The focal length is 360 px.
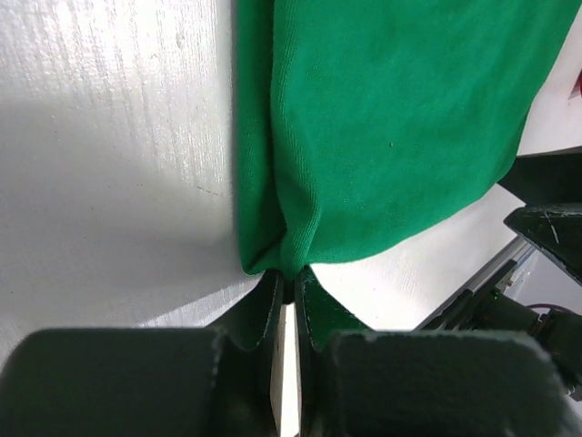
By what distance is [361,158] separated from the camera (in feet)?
0.449

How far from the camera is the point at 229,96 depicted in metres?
0.101

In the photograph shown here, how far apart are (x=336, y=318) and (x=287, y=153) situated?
0.055 m

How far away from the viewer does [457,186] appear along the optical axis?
0.679 ft

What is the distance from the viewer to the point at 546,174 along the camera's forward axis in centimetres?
25.7

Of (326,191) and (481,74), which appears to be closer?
(326,191)

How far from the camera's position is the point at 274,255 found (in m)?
0.134

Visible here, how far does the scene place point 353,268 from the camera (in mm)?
196

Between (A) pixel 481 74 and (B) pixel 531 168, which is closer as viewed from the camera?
(A) pixel 481 74

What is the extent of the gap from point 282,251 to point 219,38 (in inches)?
2.84

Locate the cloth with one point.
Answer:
[391,127]

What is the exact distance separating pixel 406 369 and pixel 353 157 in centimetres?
11.0

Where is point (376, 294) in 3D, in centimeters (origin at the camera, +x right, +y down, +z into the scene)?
(5.8, 4.6, 23.6)

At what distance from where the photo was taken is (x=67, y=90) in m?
0.076

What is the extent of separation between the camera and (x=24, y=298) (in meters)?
0.090

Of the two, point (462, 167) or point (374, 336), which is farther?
point (462, 167)

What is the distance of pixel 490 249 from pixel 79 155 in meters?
0.428

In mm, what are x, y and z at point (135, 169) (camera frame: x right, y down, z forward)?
(-41, -15, 94)
